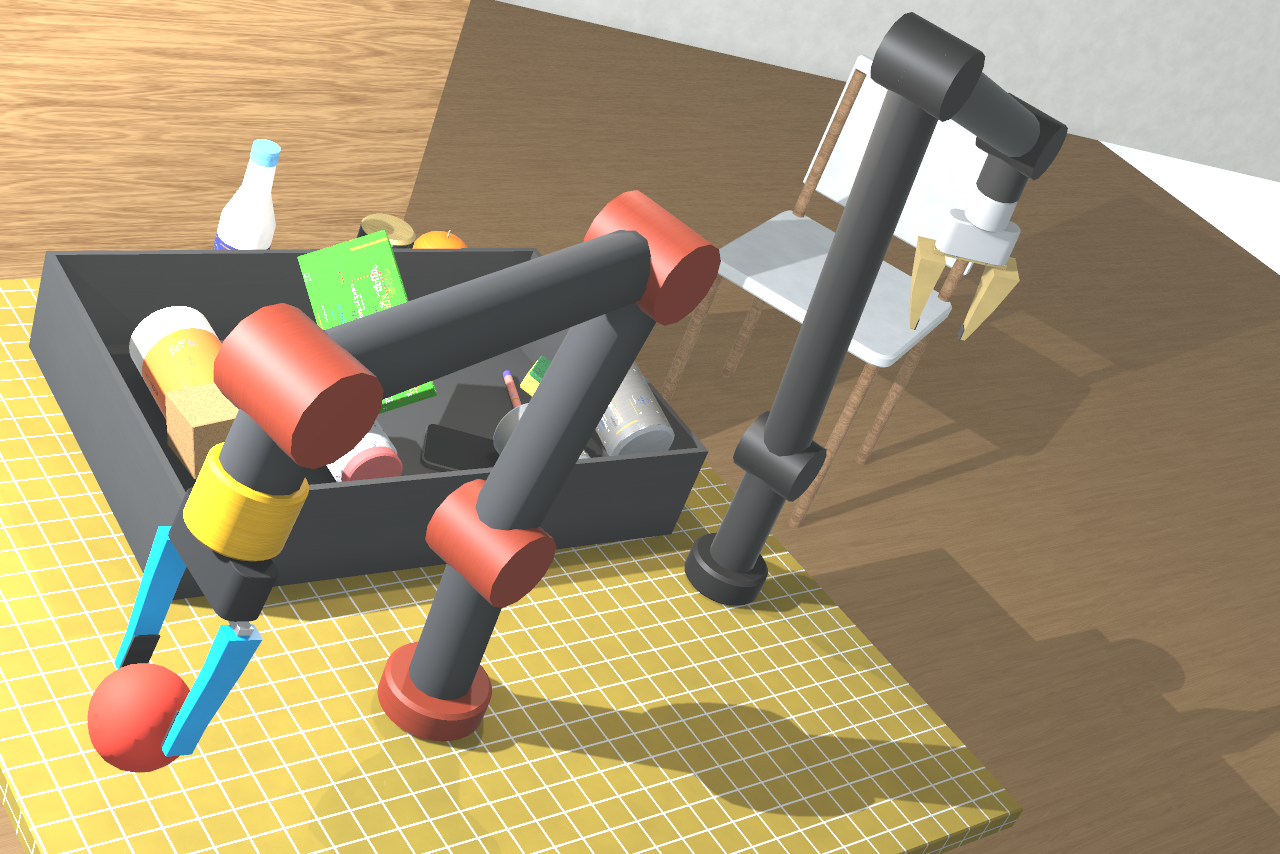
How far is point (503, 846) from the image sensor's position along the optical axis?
1508 millimetres

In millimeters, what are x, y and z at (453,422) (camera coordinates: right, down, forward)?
(-213, -5, 1993)

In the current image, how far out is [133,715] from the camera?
1.240 metres

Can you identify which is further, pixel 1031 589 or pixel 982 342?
pixel 982 342

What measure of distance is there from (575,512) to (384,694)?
0.347 m

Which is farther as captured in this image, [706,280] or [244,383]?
[706,280]

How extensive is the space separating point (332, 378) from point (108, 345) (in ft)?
2.808

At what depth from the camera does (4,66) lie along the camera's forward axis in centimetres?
208.4

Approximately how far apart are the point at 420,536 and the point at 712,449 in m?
2.186

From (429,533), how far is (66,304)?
0.507 metres

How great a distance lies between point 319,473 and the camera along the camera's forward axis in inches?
72.22

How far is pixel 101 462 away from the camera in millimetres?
1697

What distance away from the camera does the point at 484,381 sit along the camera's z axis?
2.084 m

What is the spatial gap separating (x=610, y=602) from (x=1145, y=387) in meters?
3.436

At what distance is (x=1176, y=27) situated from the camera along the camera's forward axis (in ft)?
20.769

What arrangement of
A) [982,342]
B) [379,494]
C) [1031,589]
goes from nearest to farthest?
1. [379,494]
2. [1031,589]
3. [982,342]

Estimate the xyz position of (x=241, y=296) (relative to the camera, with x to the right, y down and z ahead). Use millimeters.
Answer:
(-443, -145, 1944)

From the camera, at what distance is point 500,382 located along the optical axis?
2094mm

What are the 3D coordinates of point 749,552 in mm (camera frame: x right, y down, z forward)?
(117, 134, 1874)

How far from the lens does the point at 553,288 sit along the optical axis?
4.268 feet

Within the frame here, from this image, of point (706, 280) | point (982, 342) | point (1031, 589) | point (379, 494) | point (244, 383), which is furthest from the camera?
point (982, 342)

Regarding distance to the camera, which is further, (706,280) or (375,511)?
(375,511)

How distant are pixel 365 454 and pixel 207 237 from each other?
0.766 metres
